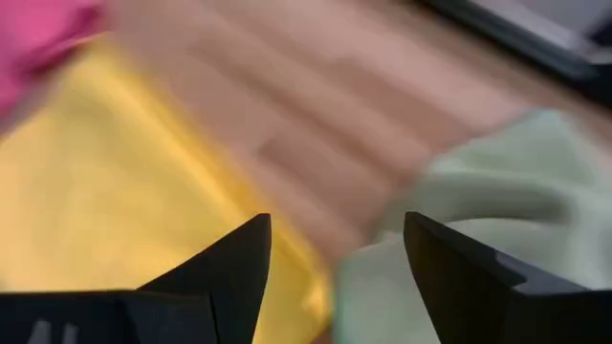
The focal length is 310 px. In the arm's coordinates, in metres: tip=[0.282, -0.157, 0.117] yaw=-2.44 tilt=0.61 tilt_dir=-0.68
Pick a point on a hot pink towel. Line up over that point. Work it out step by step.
Hot pink towel: pixel (45, 25)
Going straight down, the gripper lands at: (347, 238)
Error right in the picture ~ -0.270 m
Error up in the picture ~ 0.190 m
Picture right, in the arm's axes = (cos(yaw), sin(yaw)) = (cos(-2.44), sin(-2.44)) = (-0.764, -0.645)
Picture up, in the arm's axes = (-sin(yaw), cos(yaw)) = (0.645, -0.764)
Move = error right * picture right + error up * picture up = -0.270 * (-0.764, -0.645) + 0.190 * (0.645, -0.764) = (0.329, 0.029) m
Target = tip + move = (0.282, -0.157) + (0.329, 0.029) = (0.611, -0.128) m
Length of the move = sqrt(0.329**2 + 0.029**2) = 0.330 m
Lined up already (within 0.02 m)? 0.330 >= 0.02, so no
